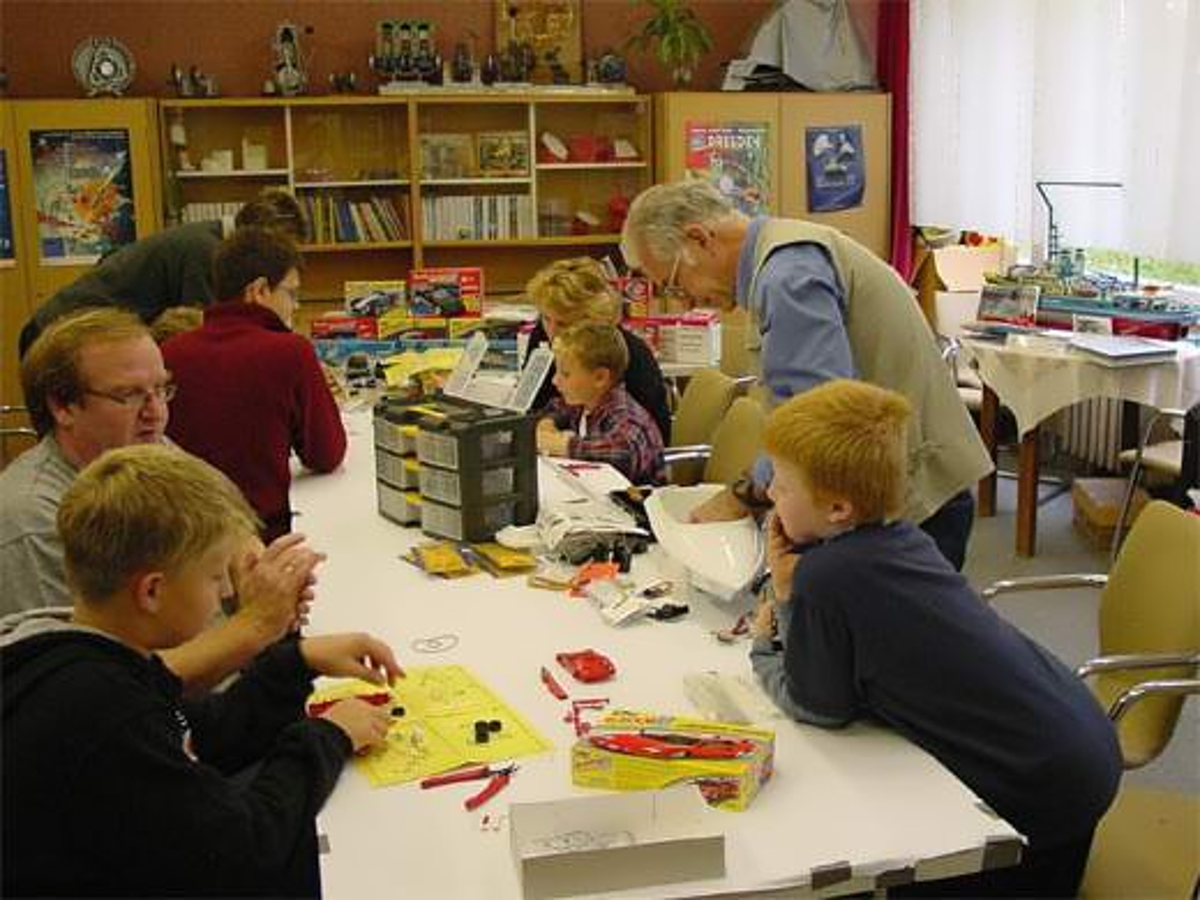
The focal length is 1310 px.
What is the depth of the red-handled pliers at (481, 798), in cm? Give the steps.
Opposite edges: (421, 788), (518, 766)
True size across the view ≈ 12.5 cm
Apparent size = sqrt((518 - 421)^2 + (788 - 766)^2) = 99 px
Distance from the camera = focal length * true size / apparent size = 1310 * 12.5 / 99 = 165.4 cm
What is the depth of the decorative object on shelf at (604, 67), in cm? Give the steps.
Opposite edges: (586, 67), (627, 67)
True size across the view ≈ 22.5 cm
Apparent size = 627 - 586 = 41 px
Distance from the camera = focal length * true size / apparent size = 1310 * 22.5 / 41 = 718.9 cm
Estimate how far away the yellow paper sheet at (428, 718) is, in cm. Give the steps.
Opposite edges: (309, 698), (548, 749)
True size across the view ≈ 33.5 cm
Apparent size = sqrt((548 - 309)^2 + (749 - 698)^2) = 244 px
Distance from the camera = focal length * true size / apparent size = 1310 * 33.5 / 244 = 179.9 cm
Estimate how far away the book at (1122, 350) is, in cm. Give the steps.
Opposite edges: (1068, 345), (1177, 351)
True size across the view ≈ 38.8 cm
Apparent size = sqrt((1177 - 1068)^2 + (351 - 345)^2) = 109 px
Distance from the camera = focal length * true size / apparent size = 1310 * 38.8 / 109 = 466.3 cm
